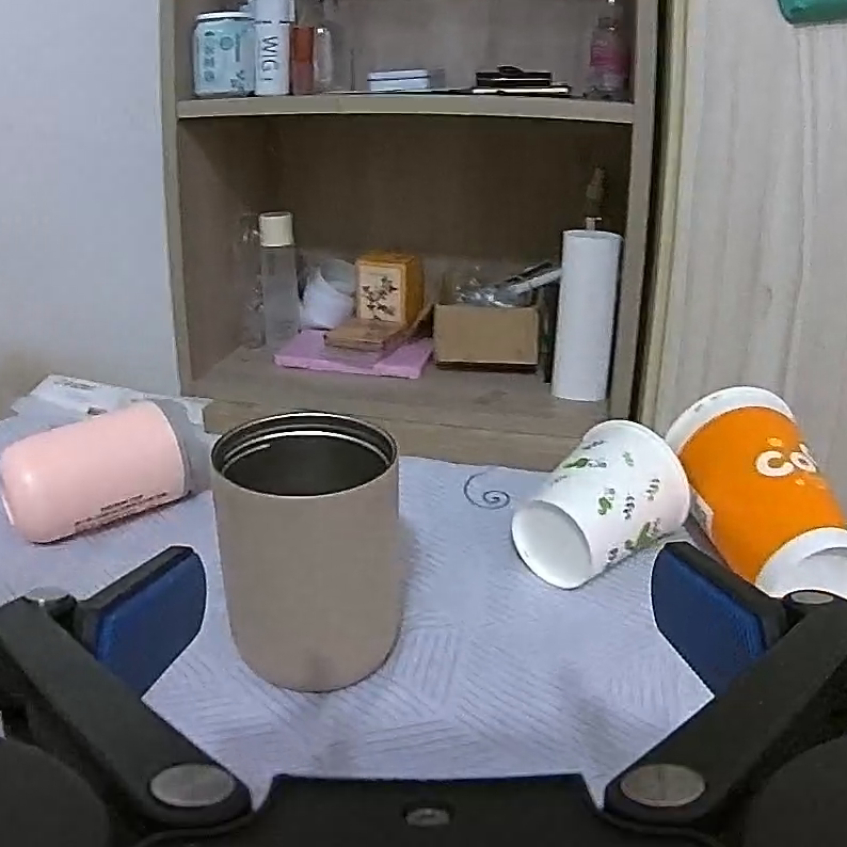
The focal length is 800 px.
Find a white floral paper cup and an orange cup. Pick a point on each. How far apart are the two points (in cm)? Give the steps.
White floral paper cup: at (616, 496), depth: about 39.0 cm
Orange cup: at (764, 501), depth: about 37.2 cm
Difference across the image: about 7.5 cm
Depth difference = 39.0 - 37.2 = 1.8 cm
Total distance = sqrt(difference across the image^2 + depth difference^2) = sqrt(7.5^2 + 1.8^2) = 7.7 cm
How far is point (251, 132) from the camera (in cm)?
93.2
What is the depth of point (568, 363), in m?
0.836
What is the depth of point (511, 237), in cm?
101.2
